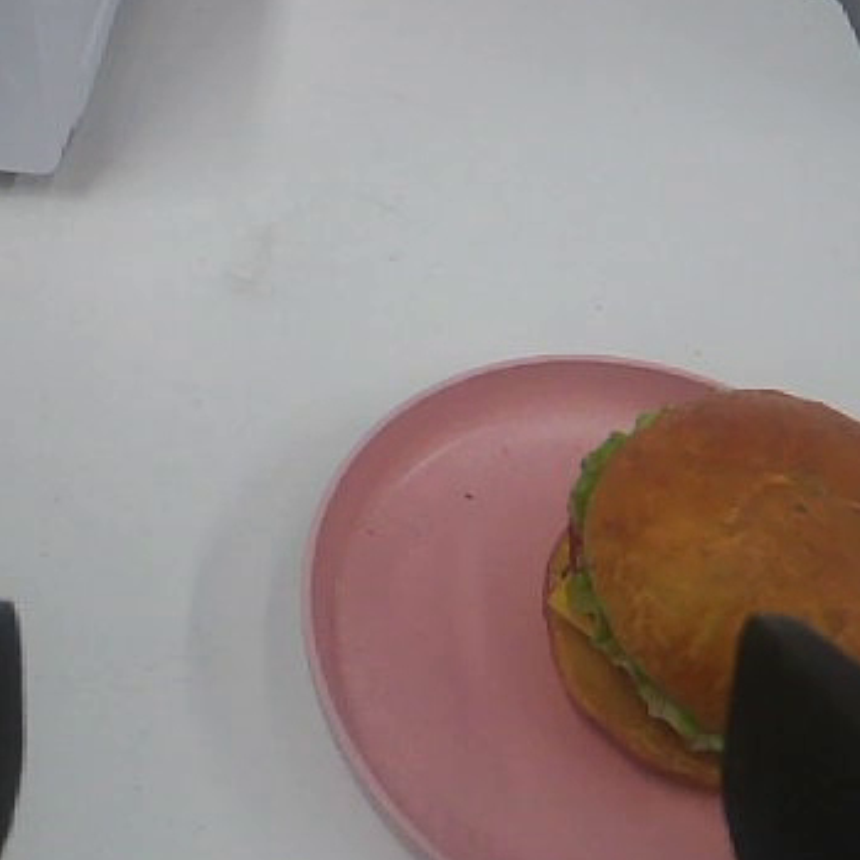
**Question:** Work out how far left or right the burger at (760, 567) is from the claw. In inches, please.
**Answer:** Right: 3.8 in

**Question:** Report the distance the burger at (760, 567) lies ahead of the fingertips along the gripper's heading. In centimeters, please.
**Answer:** Approximately 16.7 cm

